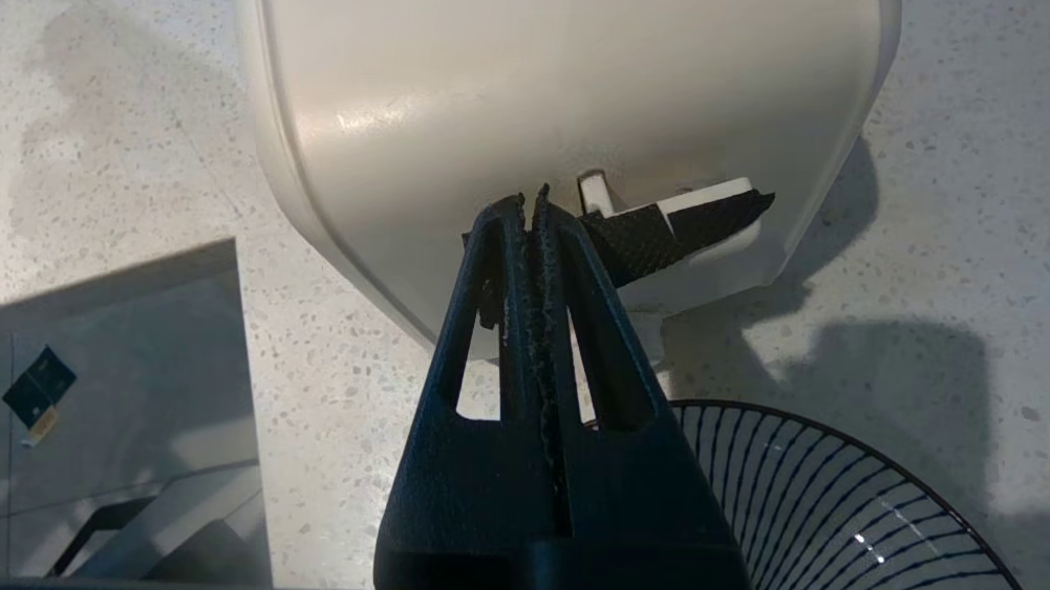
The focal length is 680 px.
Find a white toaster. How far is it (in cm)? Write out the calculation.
Pixel: (613, 37)
Opposite edges: (251, 108), (869, 108)
Size in the image = 869 - 251 = 618 px
Real size ≈ 11.8 cm
Distance from the camera = focal length · real size / size in the image = 680 · 11.8 / 618 = 13.0 cm
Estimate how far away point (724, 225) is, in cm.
12.5
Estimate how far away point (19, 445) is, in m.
1.27
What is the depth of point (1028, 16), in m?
0.27
